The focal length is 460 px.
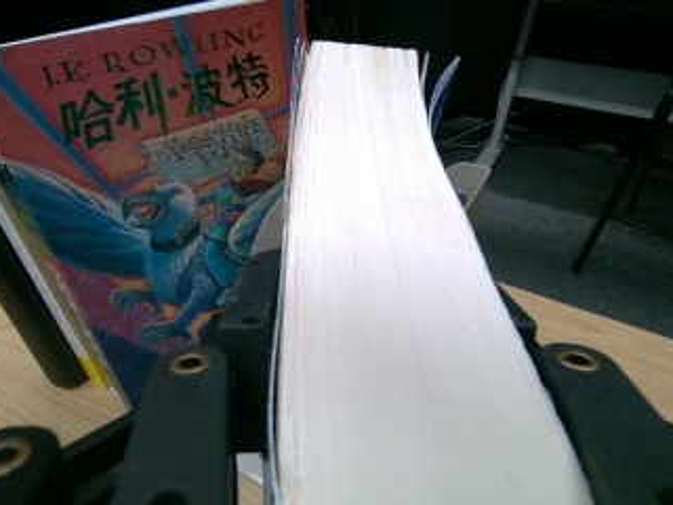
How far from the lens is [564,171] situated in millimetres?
1822

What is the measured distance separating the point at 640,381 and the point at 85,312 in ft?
1.226

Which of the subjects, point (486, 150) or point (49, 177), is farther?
point (486, 150)

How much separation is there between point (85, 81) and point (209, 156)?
0.235ft

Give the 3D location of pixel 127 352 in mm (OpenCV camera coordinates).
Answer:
(-114, 55, 244)

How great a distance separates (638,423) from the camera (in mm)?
60

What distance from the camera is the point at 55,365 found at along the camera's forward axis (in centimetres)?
30.3

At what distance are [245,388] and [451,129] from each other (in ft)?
6.953

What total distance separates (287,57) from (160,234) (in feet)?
0.399

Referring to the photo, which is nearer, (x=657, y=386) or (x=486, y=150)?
(x=657, y=386)

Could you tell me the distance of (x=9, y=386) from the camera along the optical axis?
322 mm

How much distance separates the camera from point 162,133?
229mm

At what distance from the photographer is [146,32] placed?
0.674 ft

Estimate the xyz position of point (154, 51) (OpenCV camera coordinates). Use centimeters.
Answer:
(-8.6, -9.5, 21.1)

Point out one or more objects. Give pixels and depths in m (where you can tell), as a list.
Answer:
- red picture book (156, 179): 0.235 m
- blue book (388, 274)
- dark chair (671, 135): 1.147 m

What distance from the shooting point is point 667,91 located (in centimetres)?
112.5

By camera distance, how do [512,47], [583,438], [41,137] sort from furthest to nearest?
[512,47]
[41,137]
[583,438]

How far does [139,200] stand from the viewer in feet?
0.757
